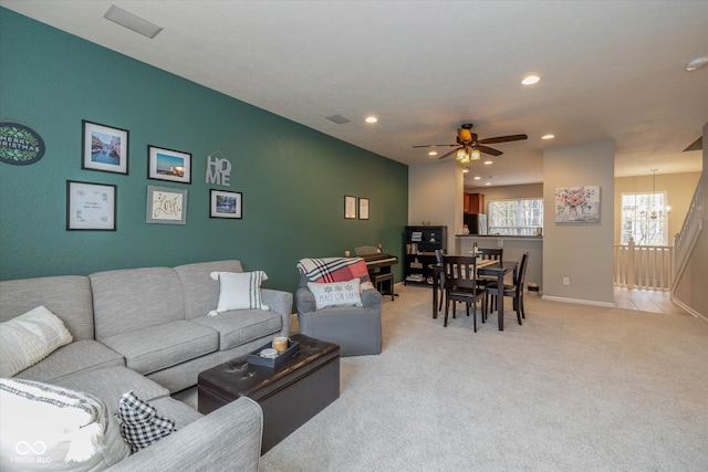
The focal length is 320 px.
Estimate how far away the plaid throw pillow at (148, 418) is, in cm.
99.2
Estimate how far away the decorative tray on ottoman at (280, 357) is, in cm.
197.5
